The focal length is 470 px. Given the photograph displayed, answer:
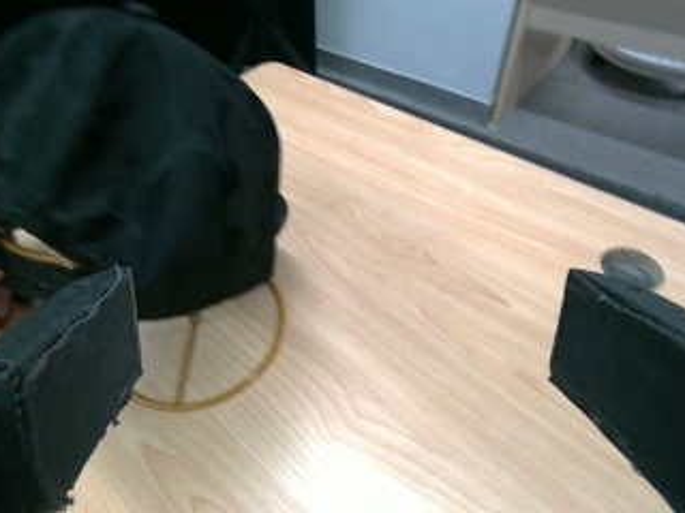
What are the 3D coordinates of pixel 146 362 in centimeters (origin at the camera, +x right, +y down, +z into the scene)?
(-16.3, 8.8, 37.5)

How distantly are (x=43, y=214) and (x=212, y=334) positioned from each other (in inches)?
8.70

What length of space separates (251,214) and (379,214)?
0.833 feet

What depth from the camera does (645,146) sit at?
4.862 feet

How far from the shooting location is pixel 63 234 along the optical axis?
192 millimetres

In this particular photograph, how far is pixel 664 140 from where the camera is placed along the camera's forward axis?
1.500 m

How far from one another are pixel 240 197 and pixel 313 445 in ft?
0.643

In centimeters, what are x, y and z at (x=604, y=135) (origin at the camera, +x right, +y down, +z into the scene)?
(81.5, -37.9, 152.0)

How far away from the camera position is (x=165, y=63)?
21.4 cm

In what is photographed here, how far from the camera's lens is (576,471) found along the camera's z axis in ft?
1.058

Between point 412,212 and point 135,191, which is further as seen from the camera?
point 412,212

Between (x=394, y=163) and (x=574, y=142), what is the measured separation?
47.13 inches

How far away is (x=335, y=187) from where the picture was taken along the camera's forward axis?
51.2 centimetres

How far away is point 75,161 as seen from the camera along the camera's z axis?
0.194m

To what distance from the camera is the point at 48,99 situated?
0.628 feet

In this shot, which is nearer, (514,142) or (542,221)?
(542,221)

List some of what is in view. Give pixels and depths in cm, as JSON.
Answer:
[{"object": "cap", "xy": [108, 150], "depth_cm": 20.4}]

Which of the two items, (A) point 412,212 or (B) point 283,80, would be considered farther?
(B) point 283,80
